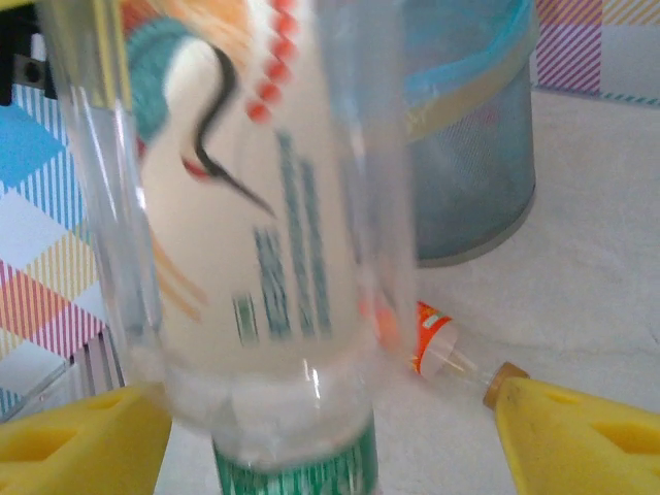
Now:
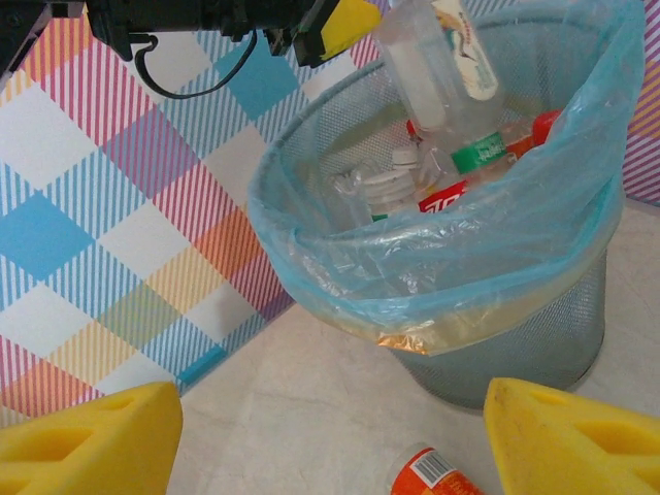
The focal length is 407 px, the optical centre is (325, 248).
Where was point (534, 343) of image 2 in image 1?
[472, 171]
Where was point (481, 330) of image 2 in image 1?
[422, 126]
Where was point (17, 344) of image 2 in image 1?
out of view
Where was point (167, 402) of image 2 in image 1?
on the gripper
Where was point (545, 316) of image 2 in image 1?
[478, 139]
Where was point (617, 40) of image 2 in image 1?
out of view
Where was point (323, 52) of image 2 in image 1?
out of view
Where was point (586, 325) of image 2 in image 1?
[516, 164]
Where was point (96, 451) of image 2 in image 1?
on the gripper
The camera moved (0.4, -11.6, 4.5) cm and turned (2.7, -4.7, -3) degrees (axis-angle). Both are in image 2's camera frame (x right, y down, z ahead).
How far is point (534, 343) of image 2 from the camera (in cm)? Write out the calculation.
In image 1: (472, 171)
Lens distortion: small
Corrected for the turn = (472, 171) rotated by (-2.7, 4.7, 3) degrees = (513, 197)
Parallax in y = 197 - 343 = -146 px
Pixels from centre = 197 - 248 = -51 px
Depth = (focal length · move down - pixels from centre · move ahead) / parallax = (407 · (-11.6) - (-51) · 4.5) / (-146) = (-4721.2 - (-229.5)) / (-146) = -4491.7 / (-146) = 30.8 cm
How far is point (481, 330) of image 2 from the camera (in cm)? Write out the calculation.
In image 1: (422, 126)
Lens distortion: small
Corrected for the turn = (422, 126) rotated by (-2.7, 4.7, 3) degrees = (462, 150)
Parallax in y = 150 - 330 = -180 px
Pixels from centre = 150 - 248 = -98 px
Depth = (focal length · move down - pixels from centre · move ahead) / parallax = (407 · (-11.6) - (-98) · 4.5) / (-180) = (-4721.2 - (-441)) / (-180) = -4280.2 / (-180) = 23.8 cm
